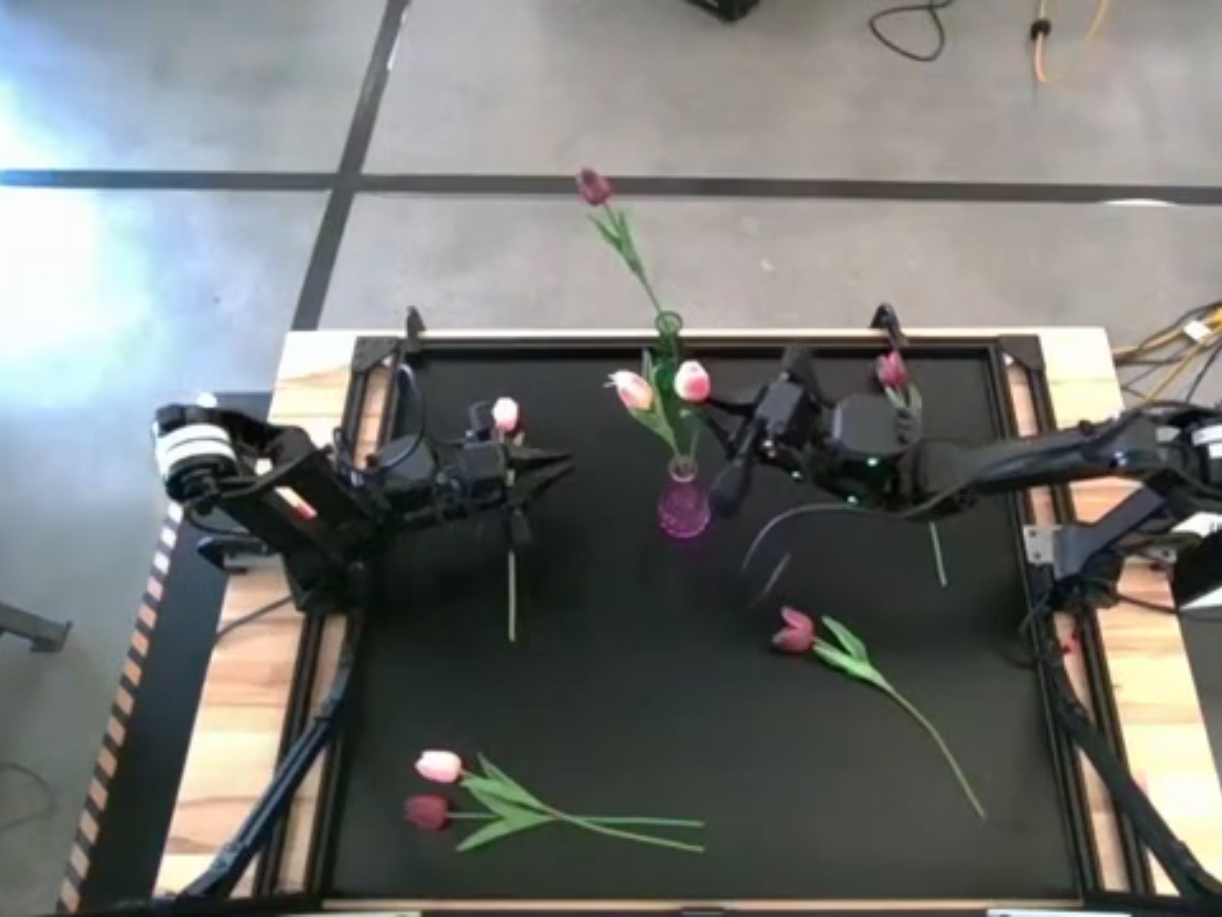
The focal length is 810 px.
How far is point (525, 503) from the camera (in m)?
0.94
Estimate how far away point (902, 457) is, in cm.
73.5
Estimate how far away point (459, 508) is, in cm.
93.4
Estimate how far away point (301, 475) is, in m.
0.75
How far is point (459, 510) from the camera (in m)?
0.94
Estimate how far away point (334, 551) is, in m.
0.90
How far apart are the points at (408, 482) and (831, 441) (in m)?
0.44
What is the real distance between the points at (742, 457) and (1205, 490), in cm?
39.2
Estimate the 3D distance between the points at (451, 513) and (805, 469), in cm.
41.8
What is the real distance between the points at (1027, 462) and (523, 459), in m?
0.55
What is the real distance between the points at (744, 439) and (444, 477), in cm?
36.7
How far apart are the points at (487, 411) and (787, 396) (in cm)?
39.9
